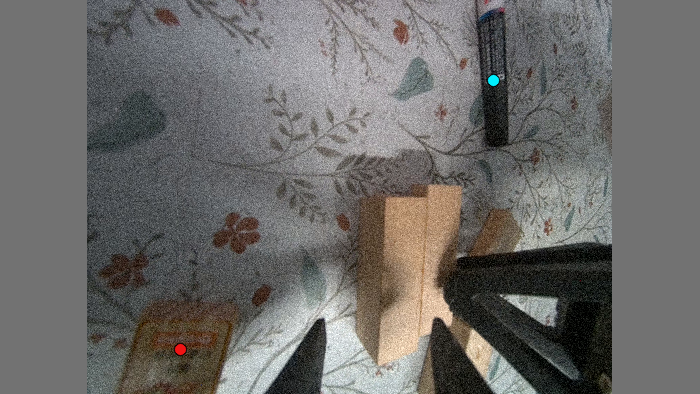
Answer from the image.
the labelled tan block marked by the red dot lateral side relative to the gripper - Left
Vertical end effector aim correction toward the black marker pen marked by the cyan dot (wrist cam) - Up
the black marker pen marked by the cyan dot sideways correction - Right 3 in
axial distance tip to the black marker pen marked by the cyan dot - 4 in
